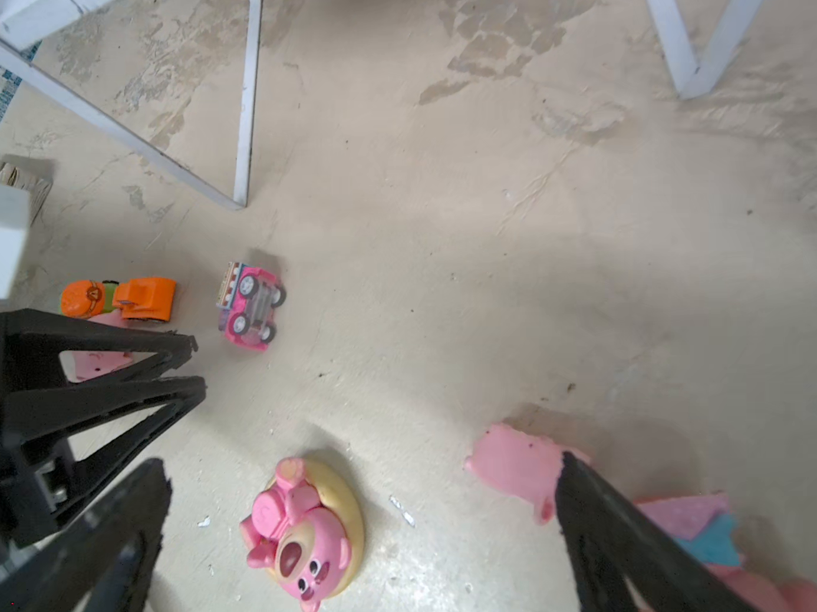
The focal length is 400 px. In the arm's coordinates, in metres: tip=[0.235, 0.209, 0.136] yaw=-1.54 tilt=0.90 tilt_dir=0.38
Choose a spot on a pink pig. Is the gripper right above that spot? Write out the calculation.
Pink pig: at (516, 462)
Going straight down, the gripper lands at: (455, 452)
Offset right in the image ~ 0.030 m
Offset up in the image ~ -0.002 m
Image right, in the arm's axes = (cos(yaw), sin(yaw)) = (cos(-1.54), sin(-1.54)) = (0.031, -1.000)
Image up, in the arm's axes = (-sin(yaw), cos(yaw)) = (1.000, 0.031)
Move = offset right * image right + offset up * image up = 0.030 * (0.031, -1.000) + (-0.002) * (1.000, 0.031) = (-0.001, -0.030) m
New position = tip + move = (0.235, 0.209) + (-0.001, -0.030) = (0.234, 0.179) m
Distance to move = sqrt((-0.001)**2 + (-0.030)**2) = 0.030 m
Lined up (within 0.02 m)? 0.030 >= 0.02, so no
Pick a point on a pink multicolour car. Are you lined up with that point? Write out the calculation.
Pink multicolour car: at (253, 293)
Going straight down, the gripper lands at: (455, 452)
Offset right in the image ~ -0.115 m
Offset up in the image ~ 0.086 m
Image right, in the arm's axes = (cos(yaw), sin(yaw)) = (cos(-1.54), sin(-1.54)) = (0.031, -1.000)
Image up, in the arm's axes = (-sin(yaw), cos(yaw)) = (1.000, 0.031)
Move = offset right * image right + offset up * image up = -0.115 * (0.031, -1.000) + 0.086 * (1.000, 0.031) = (0.082, 0.118) m
New position = tip + move = (0.235, 0.209) + (0.082, 0.118) = (0.317, 0.327) m
Distance to move = sqrt(0.082**2 + 0.118**2) = 0.144 m
Lined up (within 0.02 m)? 0.144 >= 0.02, so no
